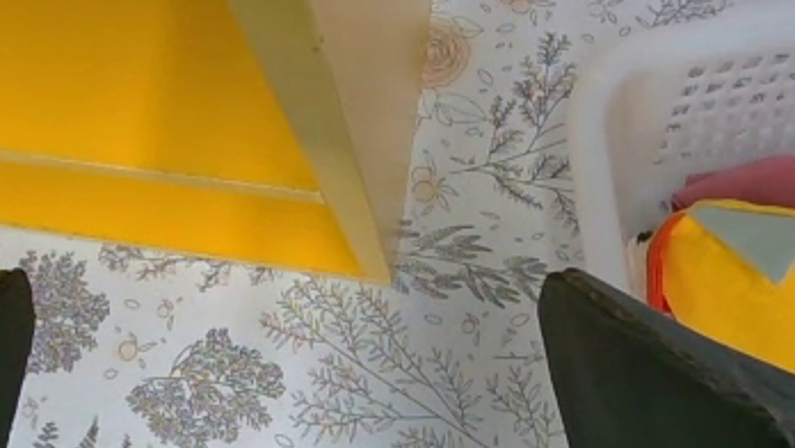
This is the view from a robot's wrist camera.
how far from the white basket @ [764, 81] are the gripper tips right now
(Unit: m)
0.279
